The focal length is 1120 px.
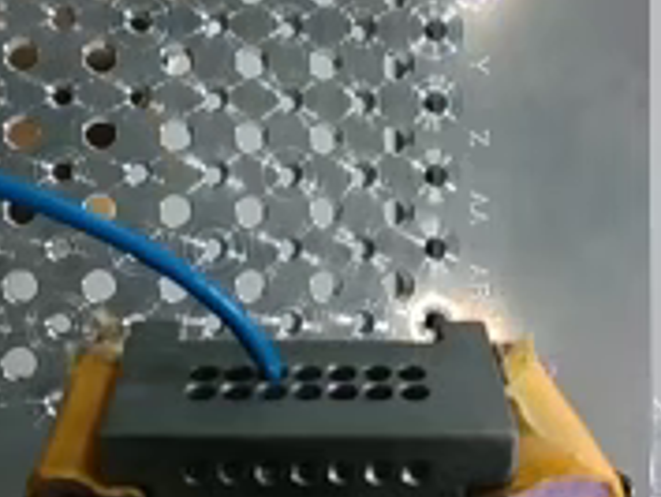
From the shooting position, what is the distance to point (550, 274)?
312 mm

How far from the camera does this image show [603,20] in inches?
12.41

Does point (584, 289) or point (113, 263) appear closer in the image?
point (113, 263)

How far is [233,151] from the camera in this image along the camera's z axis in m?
0.295

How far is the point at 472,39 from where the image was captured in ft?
1.011

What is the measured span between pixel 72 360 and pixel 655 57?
7.34 inches

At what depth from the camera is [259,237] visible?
297 mm

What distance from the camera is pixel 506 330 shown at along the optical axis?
12.20 inches

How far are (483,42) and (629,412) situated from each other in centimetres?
11.0

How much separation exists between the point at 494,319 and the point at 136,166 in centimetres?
10.6

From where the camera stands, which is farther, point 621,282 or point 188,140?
point 621,282

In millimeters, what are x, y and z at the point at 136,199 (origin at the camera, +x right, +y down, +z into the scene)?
(-51, -13, 291)

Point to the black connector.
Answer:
(311,454)

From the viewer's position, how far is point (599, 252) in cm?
31.4

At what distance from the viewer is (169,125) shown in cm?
29.4

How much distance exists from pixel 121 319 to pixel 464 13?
12.4cm

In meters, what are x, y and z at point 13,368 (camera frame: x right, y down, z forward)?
(-0.081, 0.031, 0.285)

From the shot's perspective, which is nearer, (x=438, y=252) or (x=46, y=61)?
(x=46, y=61)
